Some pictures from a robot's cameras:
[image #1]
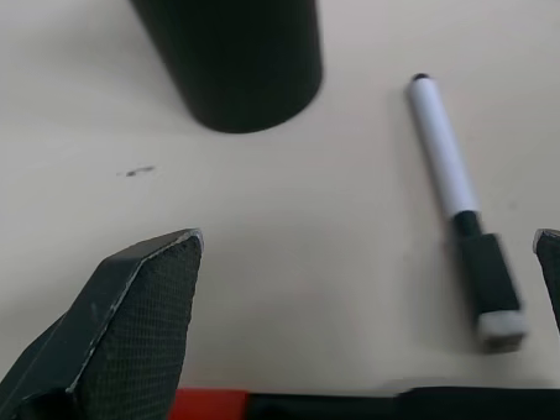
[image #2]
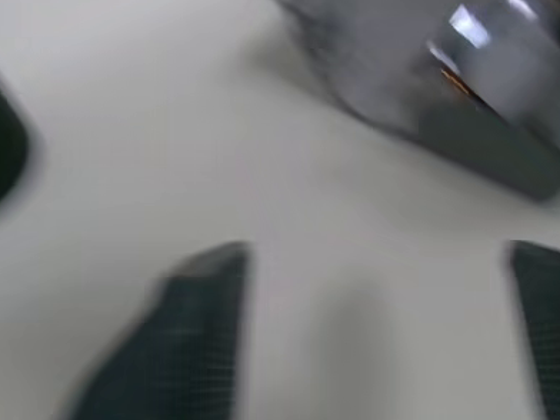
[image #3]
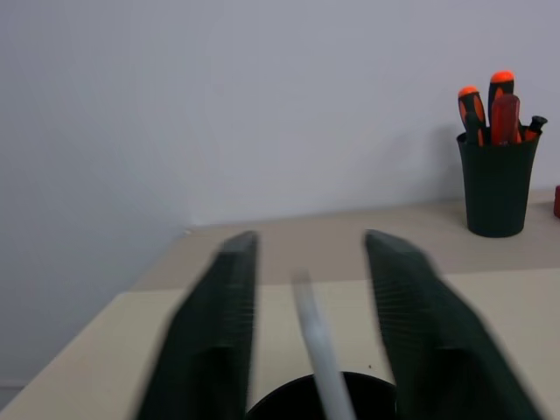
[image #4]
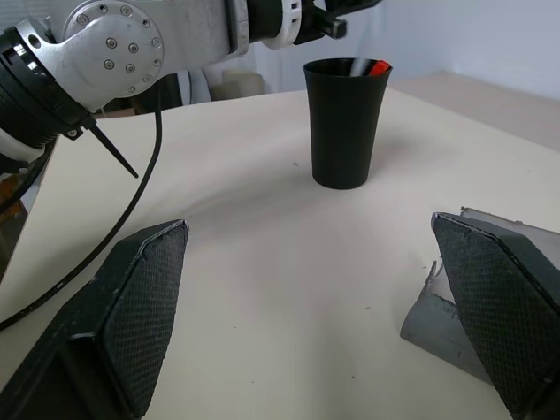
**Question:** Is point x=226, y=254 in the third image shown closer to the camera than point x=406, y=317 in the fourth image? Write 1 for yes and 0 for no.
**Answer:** 1

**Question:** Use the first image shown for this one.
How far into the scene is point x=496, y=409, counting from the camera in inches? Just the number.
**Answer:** 4

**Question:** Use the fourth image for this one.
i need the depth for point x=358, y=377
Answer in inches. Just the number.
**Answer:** 7

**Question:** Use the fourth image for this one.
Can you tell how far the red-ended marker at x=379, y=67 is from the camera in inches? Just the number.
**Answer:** 13

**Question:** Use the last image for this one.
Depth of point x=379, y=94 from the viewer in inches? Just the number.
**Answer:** 12

